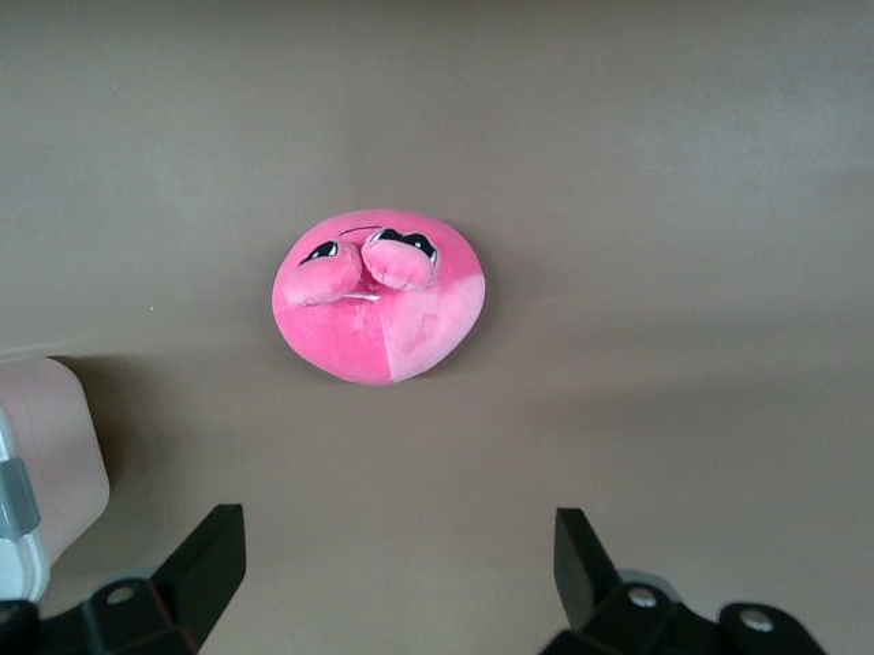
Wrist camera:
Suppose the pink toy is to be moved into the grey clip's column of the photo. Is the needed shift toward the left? yes
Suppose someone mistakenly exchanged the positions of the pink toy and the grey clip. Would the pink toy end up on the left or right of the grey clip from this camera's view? left
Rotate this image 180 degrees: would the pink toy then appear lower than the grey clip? yes
